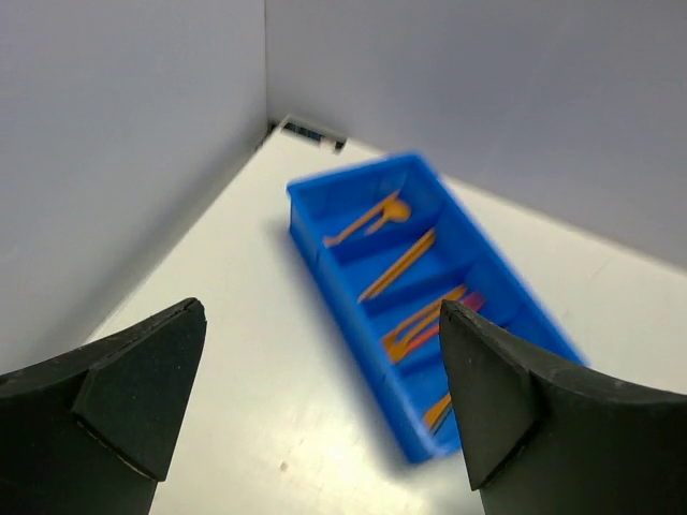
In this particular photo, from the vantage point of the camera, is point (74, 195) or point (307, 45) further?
point (307, 45)

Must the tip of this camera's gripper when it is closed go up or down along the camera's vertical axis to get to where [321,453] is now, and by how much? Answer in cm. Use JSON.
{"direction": "down", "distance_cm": 17.9}

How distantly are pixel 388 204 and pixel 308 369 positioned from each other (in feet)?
0.90

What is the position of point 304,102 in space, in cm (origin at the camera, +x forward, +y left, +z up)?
(68.8, 5.1, 26.0)

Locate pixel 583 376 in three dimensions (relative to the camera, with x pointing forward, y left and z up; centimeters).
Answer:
(8.0, -4.7, -2.2)

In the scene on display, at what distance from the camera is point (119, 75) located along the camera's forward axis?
406mm

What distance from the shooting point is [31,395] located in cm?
6.7

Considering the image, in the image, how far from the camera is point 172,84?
0.48 m

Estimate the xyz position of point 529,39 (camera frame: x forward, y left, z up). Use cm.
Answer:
(49.6, -23.1, 26.5)

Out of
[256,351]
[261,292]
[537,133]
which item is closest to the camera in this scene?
[256,351]

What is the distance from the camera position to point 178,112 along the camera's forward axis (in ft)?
1.67

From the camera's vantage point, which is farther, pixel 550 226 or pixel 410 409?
pixel 550 226

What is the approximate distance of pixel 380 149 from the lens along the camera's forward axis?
27.40 inches

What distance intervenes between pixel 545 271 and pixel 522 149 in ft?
0.58

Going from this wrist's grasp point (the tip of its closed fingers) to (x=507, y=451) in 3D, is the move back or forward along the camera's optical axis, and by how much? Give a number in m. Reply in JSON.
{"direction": "back", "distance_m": 0.060}

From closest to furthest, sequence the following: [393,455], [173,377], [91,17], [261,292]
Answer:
[173,377] < [91,17] < [393,455] < [261,292]

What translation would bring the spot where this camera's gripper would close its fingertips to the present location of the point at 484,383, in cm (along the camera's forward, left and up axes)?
(-4.7, -4.2, -1.3)

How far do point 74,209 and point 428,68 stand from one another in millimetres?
466

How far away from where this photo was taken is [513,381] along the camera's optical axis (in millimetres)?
86

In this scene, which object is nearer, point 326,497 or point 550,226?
point 326,497

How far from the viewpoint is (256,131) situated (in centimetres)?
72.4

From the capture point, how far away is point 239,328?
1.629ft

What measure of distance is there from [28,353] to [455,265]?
482mm

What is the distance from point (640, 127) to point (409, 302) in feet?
1.18

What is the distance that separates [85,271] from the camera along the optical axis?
1.526 ft

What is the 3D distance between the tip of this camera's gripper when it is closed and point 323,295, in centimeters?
38.0

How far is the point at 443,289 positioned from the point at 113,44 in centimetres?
45.1
